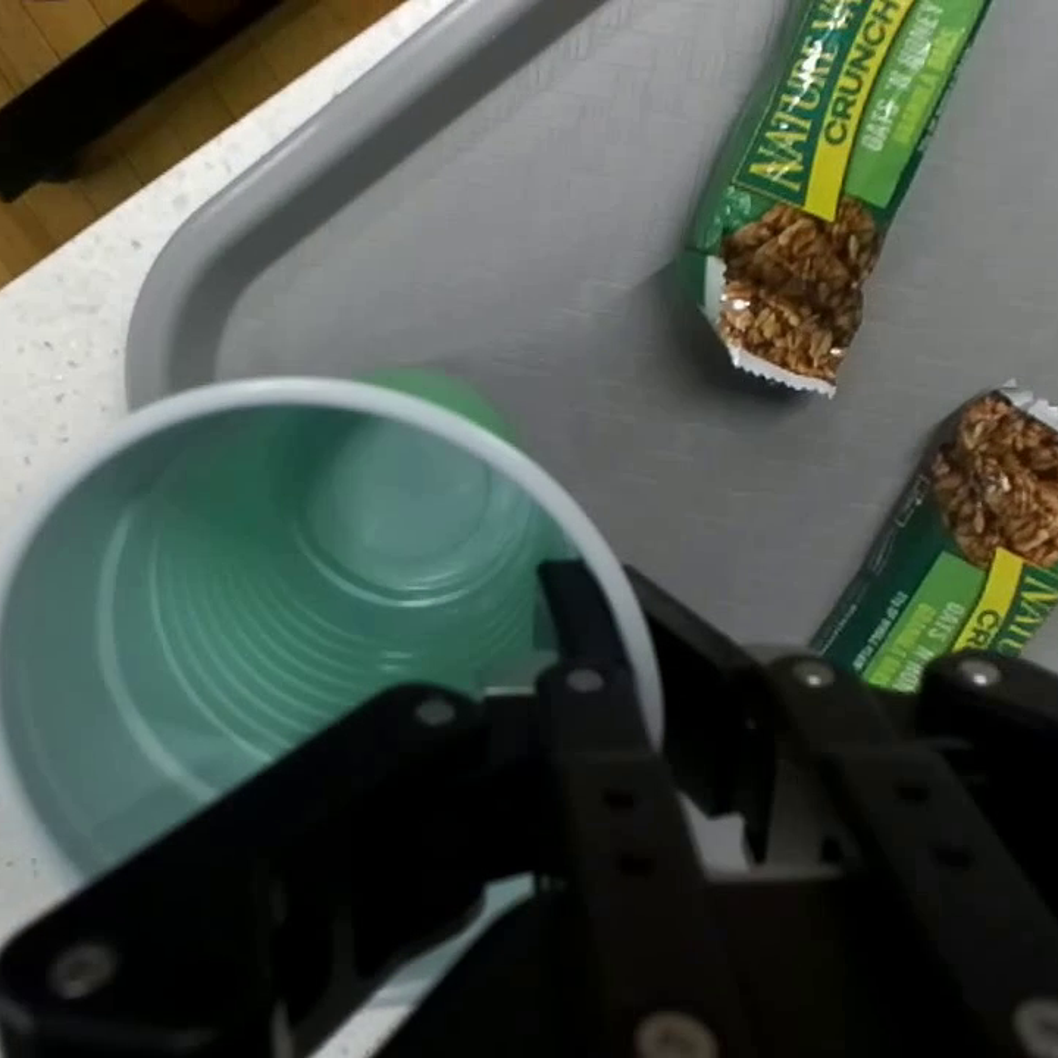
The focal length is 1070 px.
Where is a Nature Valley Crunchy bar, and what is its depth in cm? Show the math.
Position in the image: (826, 144)
Edge pixels: (733, 132), (901, 199)
Apparent size = √((901 - 733)² + (199 - 132)²) = 181 px
Actual size ≈ 4.1 cm
Distance = focal length × actual size / apparent size = 1070 × 4.1 / 181 = 24.2 cm
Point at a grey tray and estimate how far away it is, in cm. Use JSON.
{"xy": [447, 237], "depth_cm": 27.5}
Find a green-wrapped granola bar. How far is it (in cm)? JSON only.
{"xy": [989, 538], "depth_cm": 26.6}
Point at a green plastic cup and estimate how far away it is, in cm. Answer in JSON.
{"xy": [276, 556], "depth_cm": 23.1}
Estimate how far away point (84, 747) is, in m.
0.181
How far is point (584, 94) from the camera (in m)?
0.263
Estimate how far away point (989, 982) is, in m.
0.074
